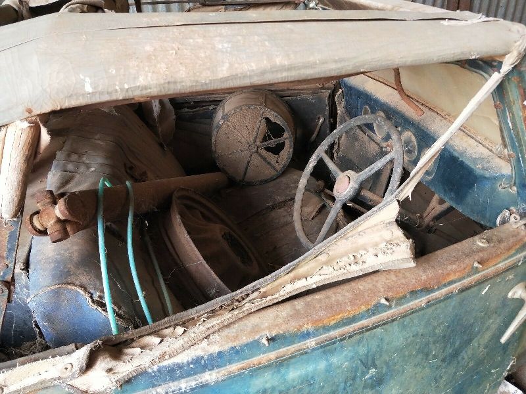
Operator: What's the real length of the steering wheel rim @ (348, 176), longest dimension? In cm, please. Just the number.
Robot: 40.0
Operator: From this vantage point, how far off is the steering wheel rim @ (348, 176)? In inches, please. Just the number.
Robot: 72.6
